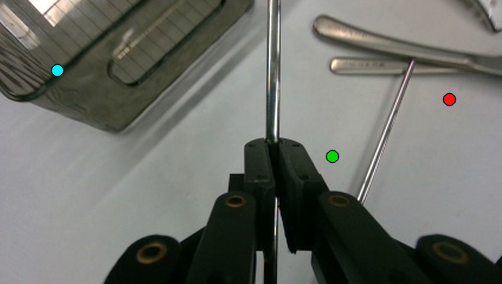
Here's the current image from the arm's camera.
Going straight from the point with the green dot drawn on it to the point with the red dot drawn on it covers 9.7 centimetres.
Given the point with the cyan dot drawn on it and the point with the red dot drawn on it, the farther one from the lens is the point with the red dot drawn on it.
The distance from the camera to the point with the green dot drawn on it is 18.0 centimetres.
